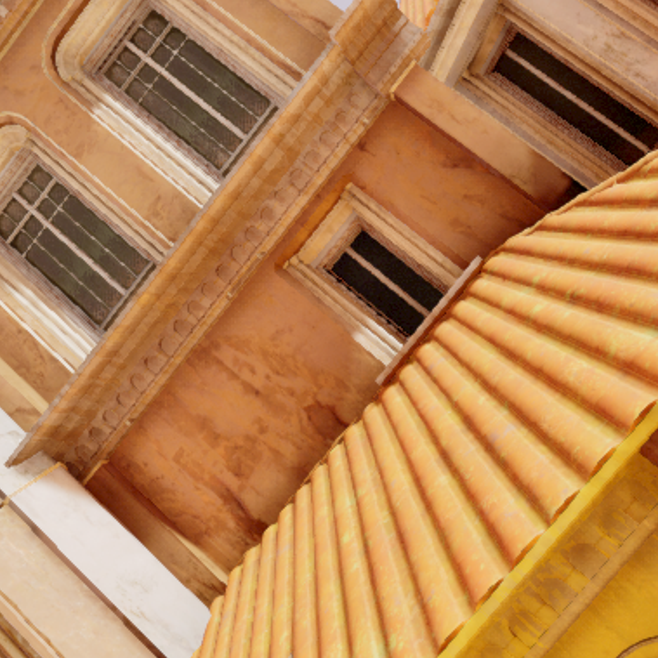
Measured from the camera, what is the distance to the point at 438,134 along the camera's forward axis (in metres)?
5.48

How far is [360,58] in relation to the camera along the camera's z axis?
213 inches

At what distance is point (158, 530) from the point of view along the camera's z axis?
19.2 ft

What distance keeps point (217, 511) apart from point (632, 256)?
182 inches

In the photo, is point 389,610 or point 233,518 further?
point 233,518

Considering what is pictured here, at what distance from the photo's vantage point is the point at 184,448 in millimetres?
5992

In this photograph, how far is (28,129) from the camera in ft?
21.7

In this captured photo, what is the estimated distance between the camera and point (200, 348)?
6016 millimetres

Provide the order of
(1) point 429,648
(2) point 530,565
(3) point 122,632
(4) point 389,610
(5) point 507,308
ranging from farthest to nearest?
1. (3) point 122,632
2. (5) point 507,308
3. (4) point 389,610
4. (1) point 429,648
5. (2) point 530,565

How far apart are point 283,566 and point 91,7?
627 centimetres

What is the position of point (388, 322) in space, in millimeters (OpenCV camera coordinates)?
(649, -68, 5833)

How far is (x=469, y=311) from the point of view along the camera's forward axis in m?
4.80

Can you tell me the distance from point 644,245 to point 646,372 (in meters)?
1.09

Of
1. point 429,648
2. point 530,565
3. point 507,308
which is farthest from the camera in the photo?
point 507,308

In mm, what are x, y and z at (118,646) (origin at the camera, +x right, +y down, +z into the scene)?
(-1842, 2846, 5161)

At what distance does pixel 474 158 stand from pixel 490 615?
4.21 meters

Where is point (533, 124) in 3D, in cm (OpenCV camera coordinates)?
(275, -272, 717)

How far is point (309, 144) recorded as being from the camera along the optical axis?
564cm

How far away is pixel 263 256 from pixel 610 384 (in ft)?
12.9

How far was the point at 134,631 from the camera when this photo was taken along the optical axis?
5237 mm

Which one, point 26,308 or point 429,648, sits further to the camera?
point 26,308

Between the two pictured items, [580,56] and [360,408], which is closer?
[360,408]

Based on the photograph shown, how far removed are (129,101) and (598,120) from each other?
5.78 m
